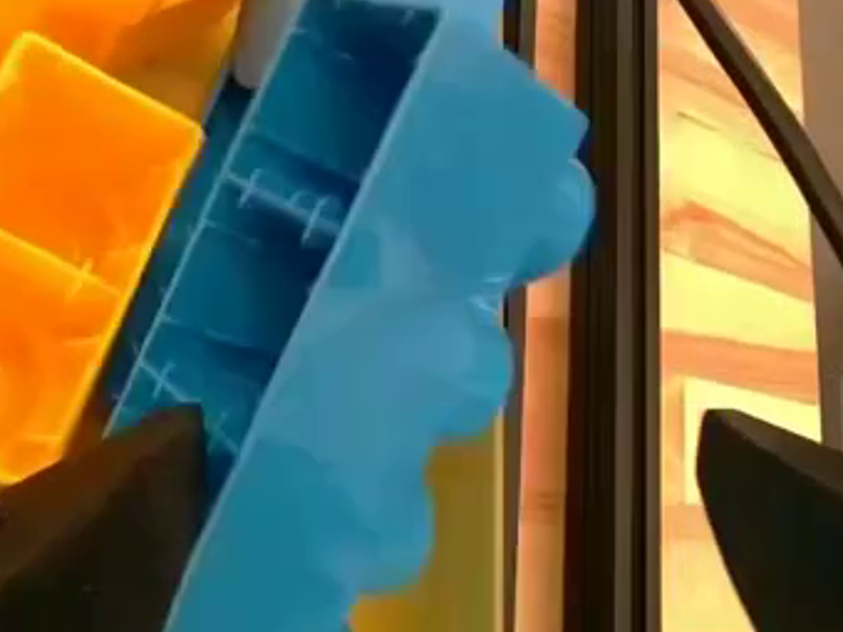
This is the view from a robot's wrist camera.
Prompt: In gripper-forward terms, how far away is the orange brick at pixel x=11, y=258 from the tips, in metres? Digits only.
Response: 0.020

Prompt: Does the extended centerline of the gripper come within 0.04 metres of the orange brick at pixel x=11, y=258?
Response: No.

Prompt: In which lateral direction, left or right, does the large blue plastic brick at pixel x=358, y=323 sit relative to the gripper?
Response: left

Prompt: How much higher or lower than the tool line is the large blue plastic brick at pixel x=358, y=323, as seen by the wrist camera, in metres?
Response: up by 0.018

Prompt: The large blue plastic brick at pixel x=358, y=323 — depth, in metres? Digits only.
Response: 0.101

